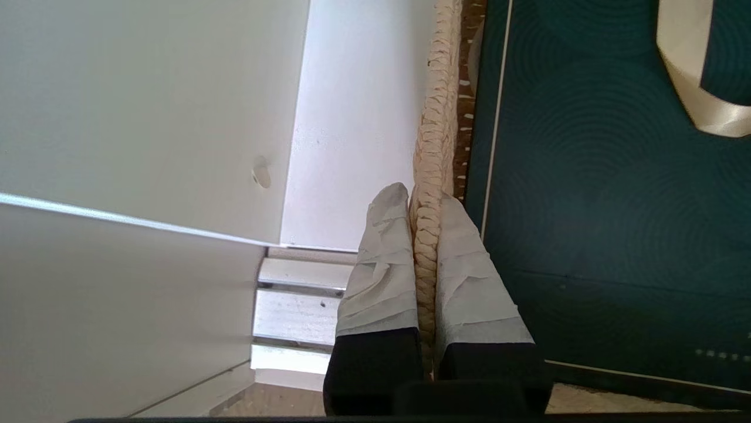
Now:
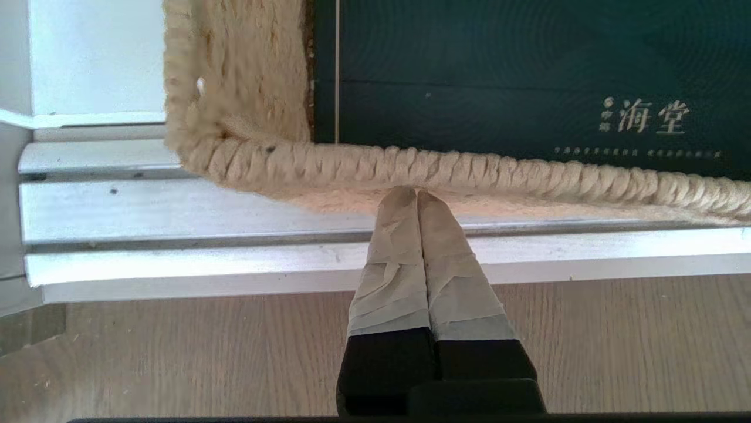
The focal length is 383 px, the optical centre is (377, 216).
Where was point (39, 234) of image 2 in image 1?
[263, 330]
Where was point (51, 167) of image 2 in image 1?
[280, 280]
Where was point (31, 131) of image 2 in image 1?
[267, 249]
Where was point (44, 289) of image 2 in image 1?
[257, 372]
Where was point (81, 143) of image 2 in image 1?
[303, 263]
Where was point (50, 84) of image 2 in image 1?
[292, 220]
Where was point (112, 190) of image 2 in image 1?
[322, 304]
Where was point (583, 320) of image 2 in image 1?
out of view
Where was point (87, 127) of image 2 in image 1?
[307, 251]
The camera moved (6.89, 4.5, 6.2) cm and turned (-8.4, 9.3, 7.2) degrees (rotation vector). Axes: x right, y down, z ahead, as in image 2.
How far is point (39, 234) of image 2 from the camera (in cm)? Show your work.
Match in image 1: (263, 330)
Lens distortion: small
Corrected for the turn = (263, 330) rotated by (8.4, -9.3, -7.2) degrees = (209, 293)
Shift in x = 209 − 39 = 170 px
Pixels from centre = 209 − 377 = -168 px
Depth = (focal length × move right − pixels from centre × move ahead) ÷ shift = (383 × 6.89 − (-168) × 6.2) ÷ 170 = (2638.87 − (-1041.6)) ÷ 170 = 3680.47 ÷ 170 = 21.6 cm
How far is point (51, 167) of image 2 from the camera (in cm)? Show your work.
Match in image 1: (280, 280)
Lens distortion: small
Corrected for the turn = (280, 280) rotated by (8.4, -9.3, -7.2) degrees = (218, 241)
Shift in x = 218 − 51 = 167 px
Pixels from centre = 218 − 377 = -159 px
Depth = (focal length × move right − pixels from centre × move ahead) ÷ shift = (383 × 6.89 − (-159) × 6.2) ÷ 167 = (2638.87 − (-985.8)) ÷ 167 = 3624.67 ÷ 167 = 21.7 cm
